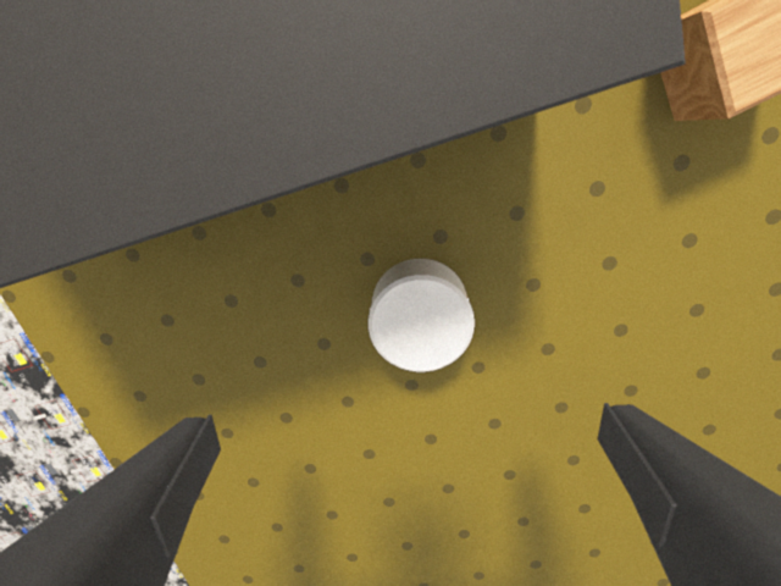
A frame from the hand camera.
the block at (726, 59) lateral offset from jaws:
right: 3.5 in
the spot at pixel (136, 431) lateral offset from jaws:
left: 5.0 in
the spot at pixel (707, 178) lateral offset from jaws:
right: 4.5 in
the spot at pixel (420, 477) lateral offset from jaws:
right: 0.4 in
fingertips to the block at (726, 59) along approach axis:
2.1 in
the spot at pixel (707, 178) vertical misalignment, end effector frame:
up: 1.8 in
